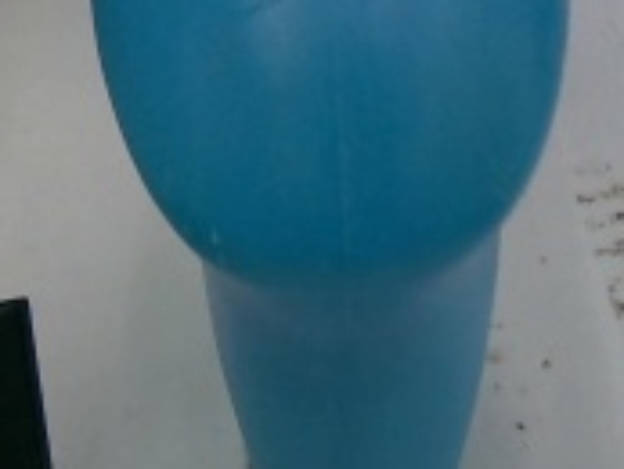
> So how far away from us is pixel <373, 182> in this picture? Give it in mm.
74 mm.
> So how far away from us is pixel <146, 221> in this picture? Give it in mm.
268 mm.
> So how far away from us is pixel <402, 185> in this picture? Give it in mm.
75 mm.
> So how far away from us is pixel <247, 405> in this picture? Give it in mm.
123 mm.
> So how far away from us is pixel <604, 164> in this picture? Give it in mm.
271 mm.
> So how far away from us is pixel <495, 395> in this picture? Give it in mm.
221 mm.
